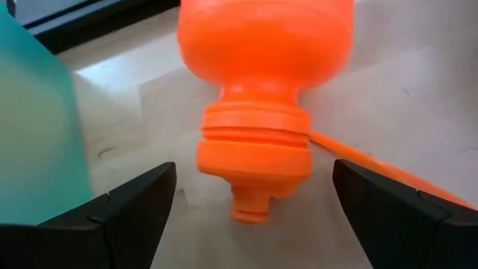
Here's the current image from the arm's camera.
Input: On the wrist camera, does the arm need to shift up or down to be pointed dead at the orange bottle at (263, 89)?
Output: up
